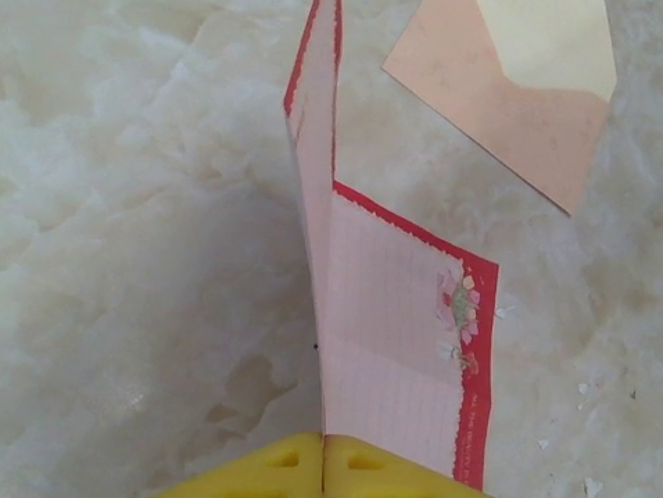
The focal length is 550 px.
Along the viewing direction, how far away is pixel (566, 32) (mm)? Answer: 417
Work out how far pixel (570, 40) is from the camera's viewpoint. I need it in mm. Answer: 417
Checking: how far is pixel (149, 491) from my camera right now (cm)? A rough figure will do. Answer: 23
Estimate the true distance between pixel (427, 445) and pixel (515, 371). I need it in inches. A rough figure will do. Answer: 3
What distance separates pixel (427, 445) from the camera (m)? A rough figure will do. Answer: 0.28
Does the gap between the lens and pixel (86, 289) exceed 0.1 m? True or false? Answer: True.
